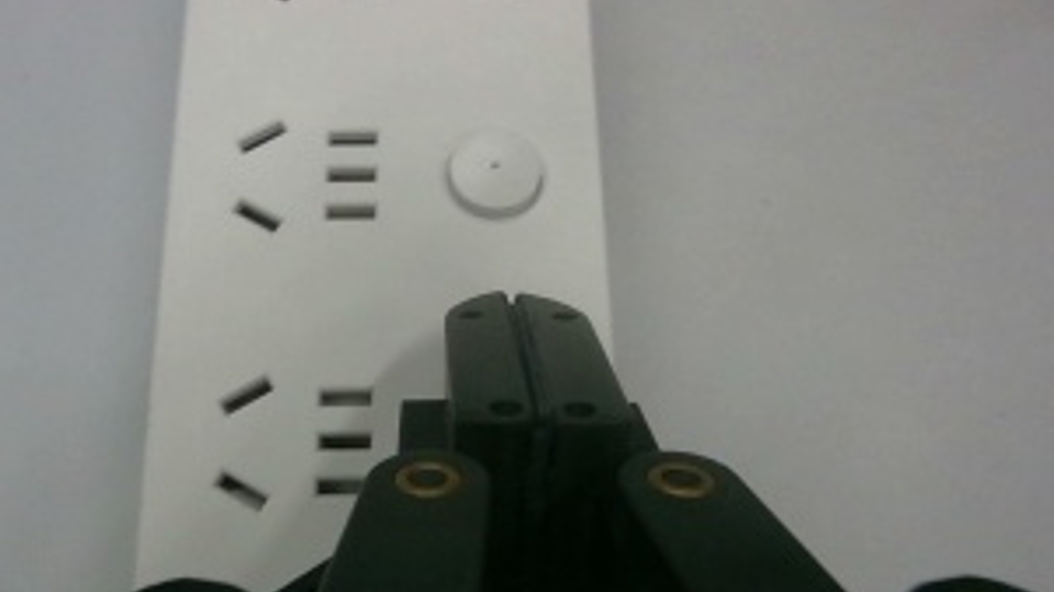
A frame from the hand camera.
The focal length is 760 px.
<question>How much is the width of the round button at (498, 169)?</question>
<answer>Around 0.6 in, I'd say.</answer>
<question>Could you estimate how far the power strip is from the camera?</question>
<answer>That's 4.7 in.</answer>
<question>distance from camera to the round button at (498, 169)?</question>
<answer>Somewhere near 4.7 in.</answer>
